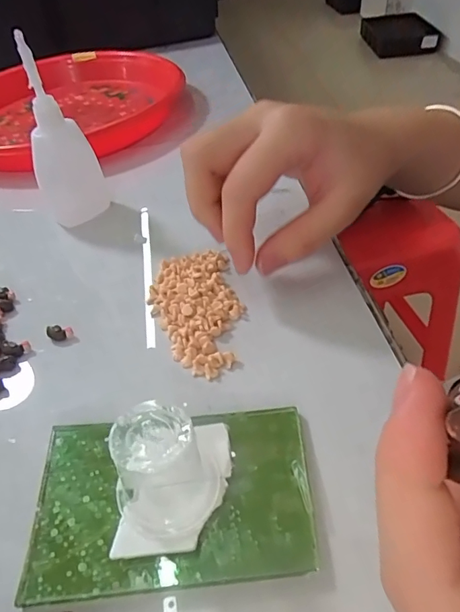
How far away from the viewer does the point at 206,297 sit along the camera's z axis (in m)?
0.254

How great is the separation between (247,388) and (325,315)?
60 mm

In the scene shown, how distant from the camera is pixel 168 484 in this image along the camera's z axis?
17.5 cm

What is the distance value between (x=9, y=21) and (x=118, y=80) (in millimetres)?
195

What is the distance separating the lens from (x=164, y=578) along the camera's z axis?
0.505ft

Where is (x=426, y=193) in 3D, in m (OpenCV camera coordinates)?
(0.129, -0.074, 0.316)

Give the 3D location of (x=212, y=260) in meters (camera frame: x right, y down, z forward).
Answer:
(-0.010, -0.027, 0.277)

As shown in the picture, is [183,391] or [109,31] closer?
[183,391]

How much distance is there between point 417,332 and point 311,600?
72.7 centimetres

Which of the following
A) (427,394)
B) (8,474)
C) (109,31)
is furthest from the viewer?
(109,31)

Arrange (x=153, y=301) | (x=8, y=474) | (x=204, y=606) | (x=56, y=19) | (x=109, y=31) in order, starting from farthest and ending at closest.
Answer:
(x=109, y=31) > (x=56, y=19) > (x=153, y=301) > (x=8, y=474) > (x=204, y=606)

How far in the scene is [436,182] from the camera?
0.305m

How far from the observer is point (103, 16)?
25.10 inches

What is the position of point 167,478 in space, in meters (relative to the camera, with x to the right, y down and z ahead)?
(-0.024, 0.065, 0.176)

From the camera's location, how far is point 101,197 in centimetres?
33.7

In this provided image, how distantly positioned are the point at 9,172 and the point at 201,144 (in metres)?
0.244

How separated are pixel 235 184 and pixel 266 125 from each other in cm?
3.3

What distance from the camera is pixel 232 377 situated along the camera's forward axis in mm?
221

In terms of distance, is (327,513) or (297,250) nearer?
(327,513)

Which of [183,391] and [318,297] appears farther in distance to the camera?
[318,297]

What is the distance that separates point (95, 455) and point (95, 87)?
18.09 inches

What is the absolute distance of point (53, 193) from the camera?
31.0 centimetres

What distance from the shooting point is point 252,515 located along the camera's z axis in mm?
167
